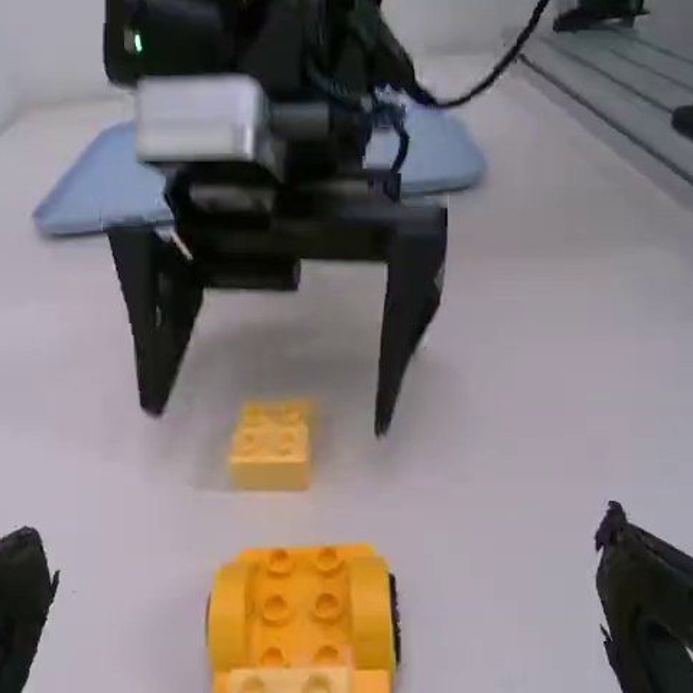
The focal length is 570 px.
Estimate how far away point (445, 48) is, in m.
0.778
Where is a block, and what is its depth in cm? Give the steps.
Location: (272, 441)
Edge pixels: (269, 489), (272, 401)
Apparent size = √((272 − 269)² + (489 − 401)²) = 88 px
True size ≈ 4.0 cm
Depth = focal length × true size / apparent size = 570 × 4.0 / 88 = 25.9 cm
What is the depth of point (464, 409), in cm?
26.8
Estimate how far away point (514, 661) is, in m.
0.179
